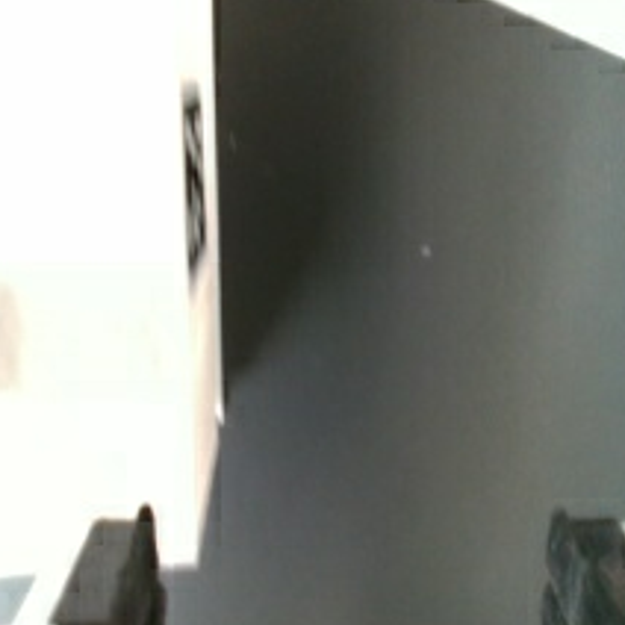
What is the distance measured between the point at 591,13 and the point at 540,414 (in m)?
0.069

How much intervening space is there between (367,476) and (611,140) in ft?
0.304

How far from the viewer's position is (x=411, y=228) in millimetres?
137

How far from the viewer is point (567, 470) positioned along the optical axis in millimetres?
152

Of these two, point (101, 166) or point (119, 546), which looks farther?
point (101, 166)

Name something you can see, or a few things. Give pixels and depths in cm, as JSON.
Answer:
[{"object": "white tray", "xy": [89, 246], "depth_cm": 13.2}]

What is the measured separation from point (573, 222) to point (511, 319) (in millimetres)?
24

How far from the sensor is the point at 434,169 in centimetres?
13.5

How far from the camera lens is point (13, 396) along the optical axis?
0.447 feet

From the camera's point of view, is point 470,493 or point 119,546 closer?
point 119,546

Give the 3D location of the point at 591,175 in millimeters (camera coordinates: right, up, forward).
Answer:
(83, 23, 138)

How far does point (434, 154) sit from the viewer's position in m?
0.134

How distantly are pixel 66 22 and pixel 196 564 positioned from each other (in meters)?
0.096

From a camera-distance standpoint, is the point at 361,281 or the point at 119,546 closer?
the point at 119,546

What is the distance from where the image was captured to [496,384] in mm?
146

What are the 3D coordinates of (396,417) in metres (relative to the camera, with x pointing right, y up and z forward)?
(0.026, -0.019, 0.146)

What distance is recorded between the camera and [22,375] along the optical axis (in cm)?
13.6

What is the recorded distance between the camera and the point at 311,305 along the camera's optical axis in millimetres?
139
